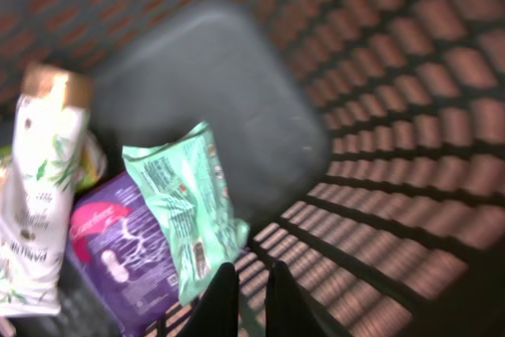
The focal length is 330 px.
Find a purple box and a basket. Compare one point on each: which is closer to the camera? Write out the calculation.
Purple box: at (120, 257), depth ≈ 26.8 cm
Basket: at (406, 209), depth ≈ 21.1 cm
Depths: 21.1 < 26.8
Closer: basket
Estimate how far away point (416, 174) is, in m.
0.230
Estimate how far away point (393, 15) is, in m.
0.206
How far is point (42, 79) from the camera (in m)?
0.231
